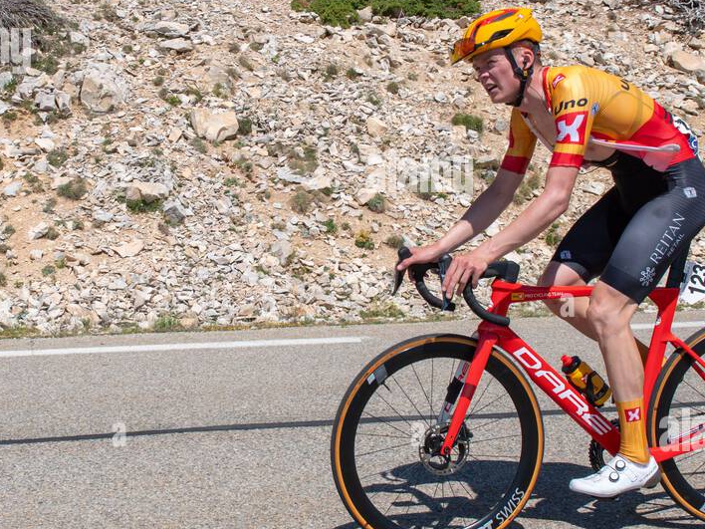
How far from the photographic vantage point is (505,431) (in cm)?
408

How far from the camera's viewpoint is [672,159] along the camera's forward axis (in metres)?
3.86

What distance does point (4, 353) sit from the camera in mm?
8078

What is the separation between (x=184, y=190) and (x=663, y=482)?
914cm

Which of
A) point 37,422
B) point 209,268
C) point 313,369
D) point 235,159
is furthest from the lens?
point 235,159

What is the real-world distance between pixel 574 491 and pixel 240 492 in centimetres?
163

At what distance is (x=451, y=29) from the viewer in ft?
55.3

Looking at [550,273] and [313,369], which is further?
[313,369]

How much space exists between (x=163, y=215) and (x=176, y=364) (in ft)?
14.9

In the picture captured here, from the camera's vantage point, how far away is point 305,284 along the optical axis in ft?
34.9

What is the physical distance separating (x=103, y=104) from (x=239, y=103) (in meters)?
1.97

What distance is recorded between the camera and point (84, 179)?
12093 millimetres

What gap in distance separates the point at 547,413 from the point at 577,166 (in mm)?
2589

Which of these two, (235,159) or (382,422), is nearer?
(382,422)

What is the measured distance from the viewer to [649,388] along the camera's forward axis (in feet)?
12.5

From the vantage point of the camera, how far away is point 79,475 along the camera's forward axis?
4877mm

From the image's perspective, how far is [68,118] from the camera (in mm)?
13362

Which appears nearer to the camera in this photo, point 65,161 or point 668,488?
point 668,488

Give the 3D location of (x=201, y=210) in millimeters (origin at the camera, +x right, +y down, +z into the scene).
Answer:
(-1900, -687, 11746)

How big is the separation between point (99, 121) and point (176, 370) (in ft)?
23.4

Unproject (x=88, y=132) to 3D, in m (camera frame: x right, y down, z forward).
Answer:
(-3.69, -1.86, 13.06)

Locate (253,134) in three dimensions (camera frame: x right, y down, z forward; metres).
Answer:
(-1.44, -1.89, 13.42)

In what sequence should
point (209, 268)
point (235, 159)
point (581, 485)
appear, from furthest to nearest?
point (235, 159) > point (209, 268) > point (581, 485)
